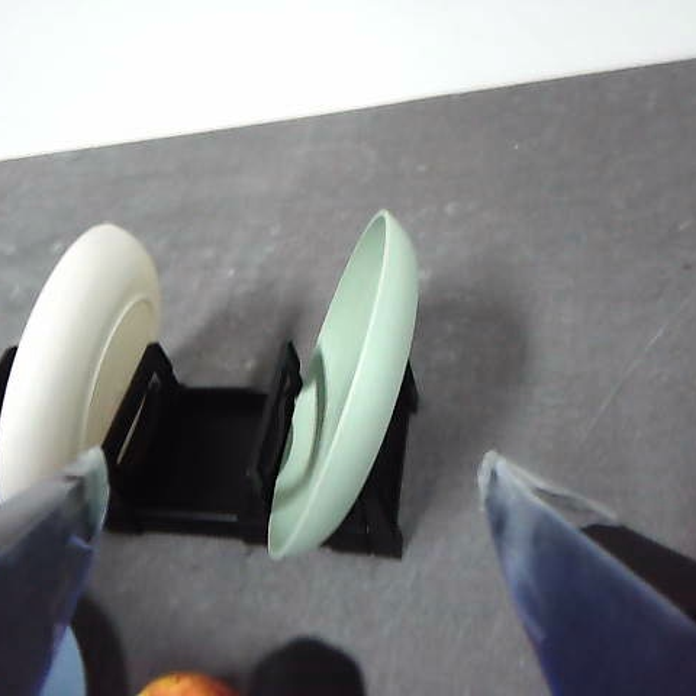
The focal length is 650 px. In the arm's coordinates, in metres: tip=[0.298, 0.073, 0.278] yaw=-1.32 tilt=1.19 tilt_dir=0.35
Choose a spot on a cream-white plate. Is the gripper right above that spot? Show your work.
Cream-white plate: pixel (84, 355)
Where the gripper would land: below the picture
Gap right in the picture ≈ -0.138 m
Gap up in the picture ≈ 0.163 m
Picture right, in the arm's axes = (cos(yaw), sin(yaw)) = (cos(-1.32), sin(-1.32)) = (0.248, -0.969)
Picture up, in the arm's axes = (-sin(yaw), cos(yaw)) = (0.969, 0.248)
Move = gap right × picture right + gap up × picture up = -0.138 × (0.248, -0.969) + 0.163 × (0.969, 0.248) = (0.124, 0.174) m
New position = tip + move = (0.298, 0.073) + (0.124, 0.174) = (0.422, 0.247) m
Distance to move = √(0.124² + 0.174²) = 0.214 m
Lined up (within 0.02 m)? 0.214 ≥ 0.02, so no
